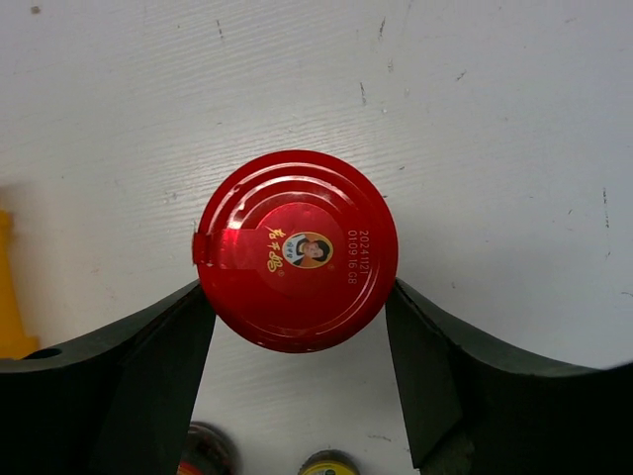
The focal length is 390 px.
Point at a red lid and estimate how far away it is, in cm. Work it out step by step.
Position in the image: (295, 239)
Edges: (252, 161), (341, 341)
Span in pixels = √((341 - 252)² + (341 - 161)²) = 201 px
Physical span ≈ 6.3 cm
Depth = focal length · physical span / span in pixels = 390 · 6.3 / 201 = 12.2 cm
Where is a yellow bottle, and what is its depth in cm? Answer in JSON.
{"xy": [16, 345], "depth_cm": 25.0}
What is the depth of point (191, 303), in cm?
12.1
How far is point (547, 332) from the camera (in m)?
0.252
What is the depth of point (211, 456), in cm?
24.1
